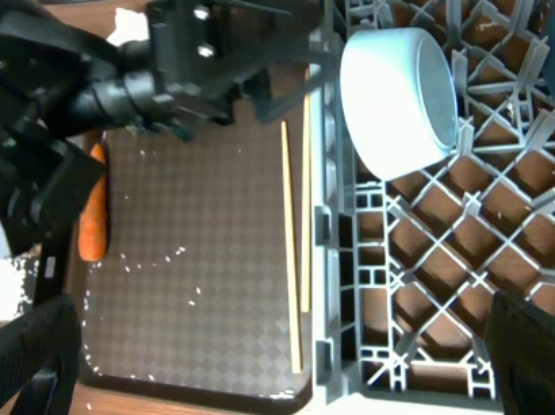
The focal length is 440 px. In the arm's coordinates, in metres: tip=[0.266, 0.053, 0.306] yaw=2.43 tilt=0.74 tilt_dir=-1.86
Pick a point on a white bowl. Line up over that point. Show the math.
White bowl: at (398, 102)
Spot straight below the gripper: (415, 287)
Error right in the image ≈ 0.008 m (measured in the arm's xy plane; from this camera angle, the point appears left of the landing spot)
Error up in the image ≈ 0.121 m
Image right, in the arm's axes = (cos(yaw), sin(yaw)) = (cos(2.43), sin(2.43)) = (-0.757, 0.653)
Image up, in the arm's axes = (-sin(yaw), cos(yaw)) = (-0.653, -0.757)
Move = error right × image right + error up × image up = 0.008 × (-0.757, 0.653) + 0.121 × (-0.653, -0.757) = (-0.085, -0.086) m
Goal = tip + move = (0.266, 0.053) + (-0.085, -0.086) = (0.181, -0.033) m
Length of the move = √((-0.085)² + (-0.086)²) = 0.121 m
Lined up to begin with (within 0.02 m)? 0.121 ≥ 0.02, so no
